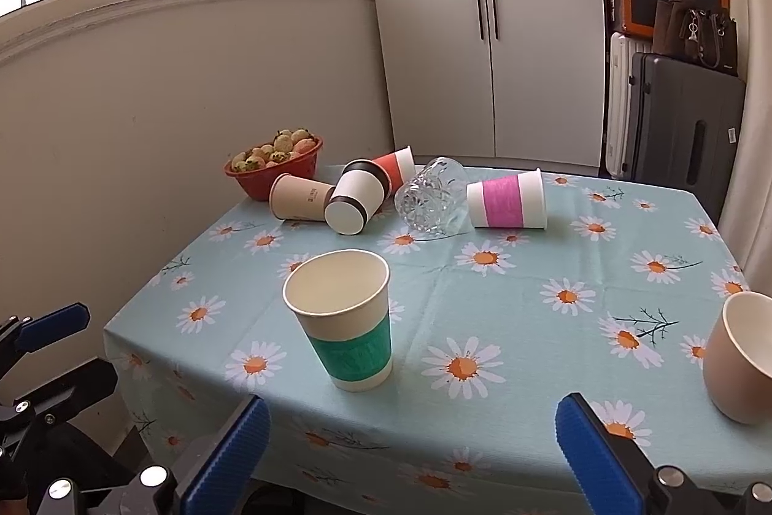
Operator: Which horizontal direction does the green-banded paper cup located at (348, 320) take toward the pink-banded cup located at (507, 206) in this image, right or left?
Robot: Right
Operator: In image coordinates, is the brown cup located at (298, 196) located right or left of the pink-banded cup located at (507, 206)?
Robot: Left
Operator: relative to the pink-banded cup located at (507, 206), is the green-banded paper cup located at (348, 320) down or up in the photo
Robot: Down
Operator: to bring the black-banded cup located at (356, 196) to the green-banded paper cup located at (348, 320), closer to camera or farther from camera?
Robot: Closer
